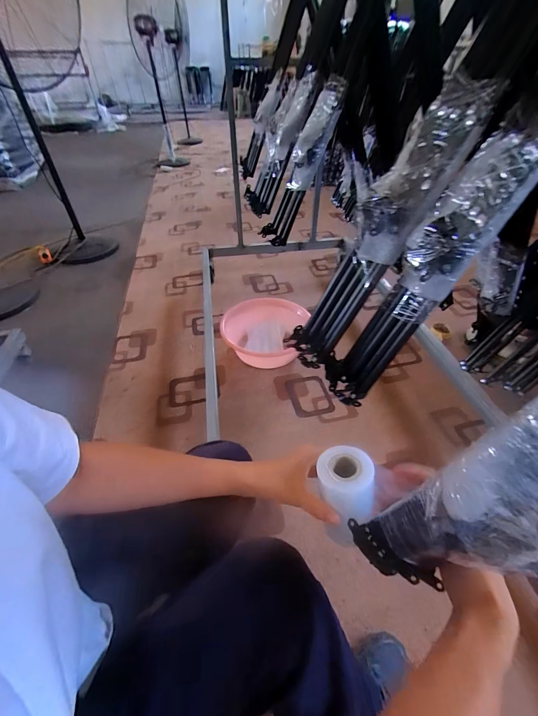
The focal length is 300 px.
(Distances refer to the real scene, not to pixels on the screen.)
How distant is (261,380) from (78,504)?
829mm

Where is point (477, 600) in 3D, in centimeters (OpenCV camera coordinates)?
(17.2, 20.0, 25.1)

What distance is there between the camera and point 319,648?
34.9 cm

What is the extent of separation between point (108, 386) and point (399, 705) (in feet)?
3.788

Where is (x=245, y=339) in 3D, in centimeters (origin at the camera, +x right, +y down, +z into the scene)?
(-9.9, -7.8, 129.3)

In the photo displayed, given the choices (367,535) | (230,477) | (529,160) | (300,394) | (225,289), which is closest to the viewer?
(529,160)

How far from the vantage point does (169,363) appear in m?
1.220

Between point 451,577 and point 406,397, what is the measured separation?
34.04 inches

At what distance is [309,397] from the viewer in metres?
1.098

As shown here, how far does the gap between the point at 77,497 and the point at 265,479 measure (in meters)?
0.195

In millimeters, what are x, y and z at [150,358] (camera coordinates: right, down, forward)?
(-478, 1, 1232)

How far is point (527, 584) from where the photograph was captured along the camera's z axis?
0.689 meters

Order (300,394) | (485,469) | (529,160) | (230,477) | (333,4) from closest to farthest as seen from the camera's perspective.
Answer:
1. (485,469)
2. (529,160)
3. (230,477)
4. (333,4)
5. (300,394)

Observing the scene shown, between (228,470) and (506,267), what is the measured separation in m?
0.511

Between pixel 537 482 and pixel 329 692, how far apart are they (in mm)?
394

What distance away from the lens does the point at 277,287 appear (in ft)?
5.248

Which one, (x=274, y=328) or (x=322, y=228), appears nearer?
(x=274, y=328)

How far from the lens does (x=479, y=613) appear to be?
24.4cm

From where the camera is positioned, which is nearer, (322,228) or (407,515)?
(407,515)

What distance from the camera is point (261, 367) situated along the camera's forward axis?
1194 millimetres

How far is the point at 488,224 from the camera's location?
0.221 m

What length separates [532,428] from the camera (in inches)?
4.98

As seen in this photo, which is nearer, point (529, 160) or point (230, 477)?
point (529, 160)
